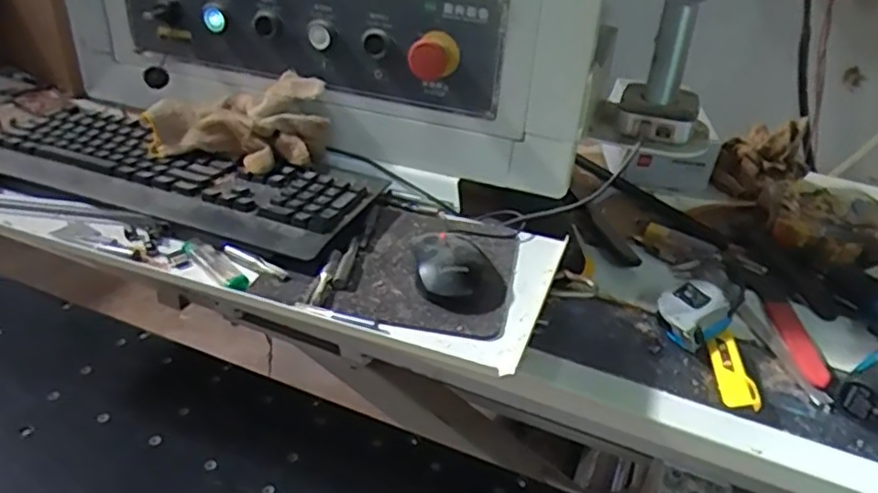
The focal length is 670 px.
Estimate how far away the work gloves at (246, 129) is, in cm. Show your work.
Opposite edges: (153, 156), (323, 117)
Real size ≈ 19.0 cm
Size in the image = sqrt((323 - 153)^2 + (156 - 117)^2) = 174 px
Depth = focal length * real size / size in the image = 670 * 19.0 / 174 = 73.2 cm
